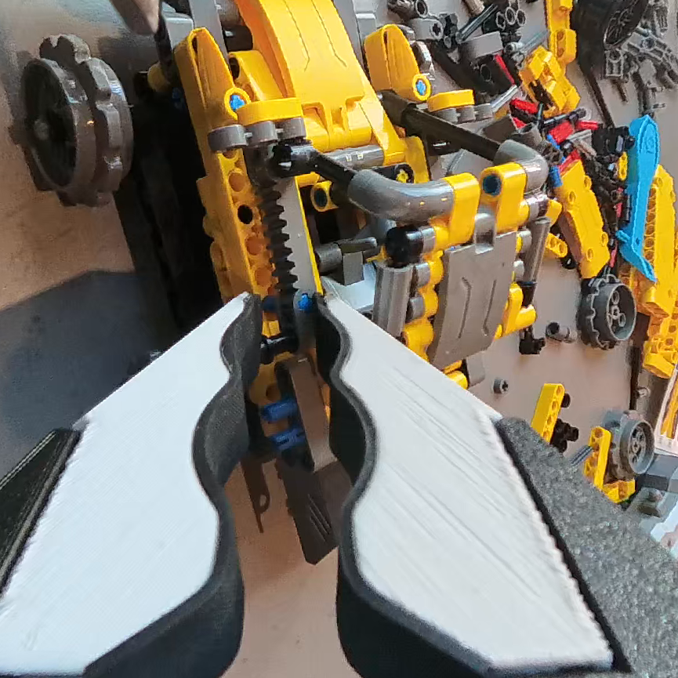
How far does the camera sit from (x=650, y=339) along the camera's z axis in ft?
1.23

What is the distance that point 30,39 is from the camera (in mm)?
169

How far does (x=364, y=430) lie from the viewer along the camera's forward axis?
3.87 inches

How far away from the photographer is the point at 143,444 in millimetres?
89

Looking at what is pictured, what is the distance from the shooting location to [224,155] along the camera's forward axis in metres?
0.15

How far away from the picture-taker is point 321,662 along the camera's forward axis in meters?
0.23

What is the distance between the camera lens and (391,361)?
0.367 feet

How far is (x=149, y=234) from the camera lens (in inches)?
7.49

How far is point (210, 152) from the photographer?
0.493 ft
